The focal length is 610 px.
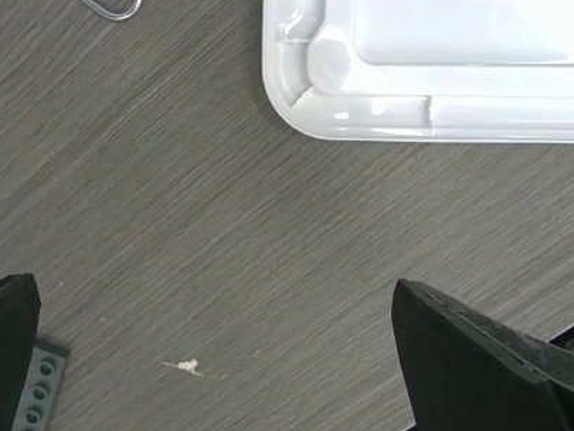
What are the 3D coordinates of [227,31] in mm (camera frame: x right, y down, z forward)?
(-29, -89, 293)

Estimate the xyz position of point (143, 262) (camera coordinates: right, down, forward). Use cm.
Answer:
(-7.7, 2.5, 32.0)

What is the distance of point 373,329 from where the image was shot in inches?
12.85

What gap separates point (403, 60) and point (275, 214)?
3.79 inches

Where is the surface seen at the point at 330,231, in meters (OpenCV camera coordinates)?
(0.021, 0.008, 0.315)

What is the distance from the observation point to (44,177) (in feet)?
1.019

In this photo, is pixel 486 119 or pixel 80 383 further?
pixel 80 383

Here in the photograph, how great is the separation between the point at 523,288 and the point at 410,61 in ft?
0.418

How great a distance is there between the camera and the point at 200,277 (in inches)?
12.65

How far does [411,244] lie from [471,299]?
42 millimetres

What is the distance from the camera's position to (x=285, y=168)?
0.308 metres

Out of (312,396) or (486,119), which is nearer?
(486,119)

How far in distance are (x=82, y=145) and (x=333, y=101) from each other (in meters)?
0.129

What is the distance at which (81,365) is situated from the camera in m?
0.334

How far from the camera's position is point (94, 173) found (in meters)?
0.310

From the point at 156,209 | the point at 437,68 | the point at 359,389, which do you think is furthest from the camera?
the point at 359,389

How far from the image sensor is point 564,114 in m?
0.294

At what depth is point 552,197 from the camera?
1.016 ft

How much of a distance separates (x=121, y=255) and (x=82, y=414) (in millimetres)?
100

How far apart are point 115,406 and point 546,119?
268mm

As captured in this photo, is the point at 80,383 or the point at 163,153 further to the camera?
the point at 80,383

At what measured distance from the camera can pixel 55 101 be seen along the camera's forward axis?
0.302 metres

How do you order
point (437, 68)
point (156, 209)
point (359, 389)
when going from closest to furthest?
point (437, 68), point (156, 209), point (359, 389)
